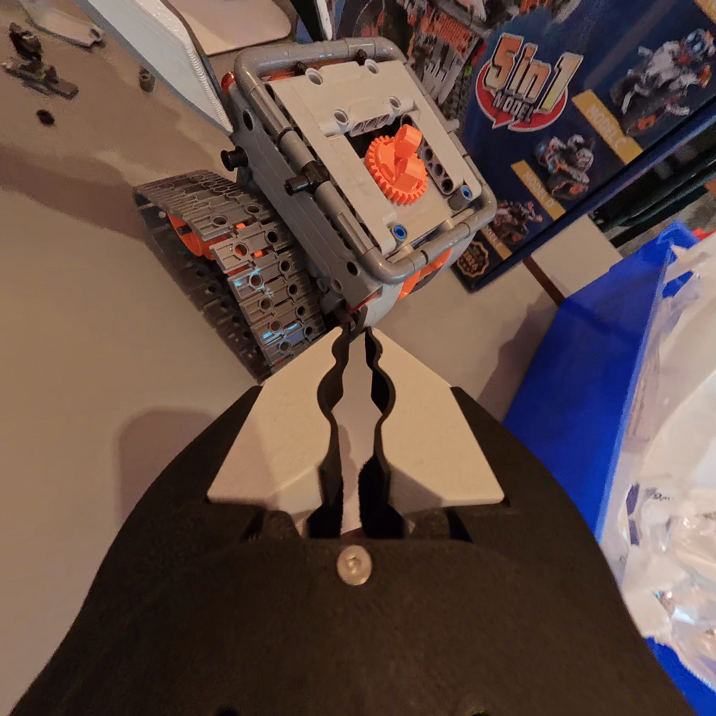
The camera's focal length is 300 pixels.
**Question:** Camera distance of point x=105, y=275?
**Answer:** 0.180 m.

**Question:** What's the camera depth reading for point x=266, y=396?
**Answer:** 0.090 m.

**Question:** what depth is point x=31, y=96 at
**Answer:** 0.199 m.

**Question:** I want to know how far point x=136, y=106 is from the camera.
**Answer:** 0.224 m.

**Question:** How far apart, point to point, are point x=266, y=396 and point x=136, y=106?
**Answer:** 0.277 m.

**Question:** Out of point x=315, y=208 and point x=546, y=268, which one is the farther away?
**Answer:** Point x=546, y=268.

**Question:** distance camera point x=302, y=373
**Answer:** 0.100 m.

**Question:** What's the as-the-crow-flies distance from point x=315, y=208 to point x=31, y=96?
**Answer:** 0.248 m.

